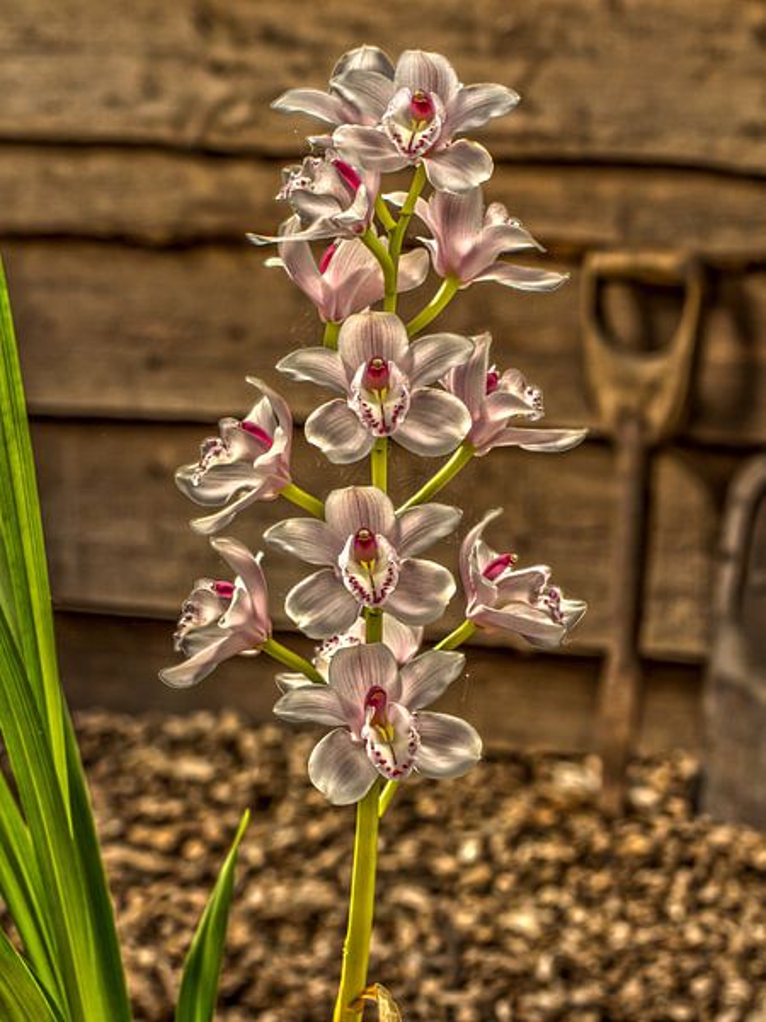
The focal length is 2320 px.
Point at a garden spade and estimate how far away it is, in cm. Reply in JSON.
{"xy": [634, 435], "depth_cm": 266.2}
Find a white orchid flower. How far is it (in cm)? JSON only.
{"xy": [382, 721], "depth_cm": 95.8}
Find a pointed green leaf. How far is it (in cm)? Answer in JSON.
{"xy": [208, 944], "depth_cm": 121.4}
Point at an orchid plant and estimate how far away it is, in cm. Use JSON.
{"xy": [366, 421], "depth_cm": 94.0}
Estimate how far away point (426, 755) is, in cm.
96.2
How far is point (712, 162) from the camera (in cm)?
268.6
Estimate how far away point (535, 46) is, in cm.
271.8
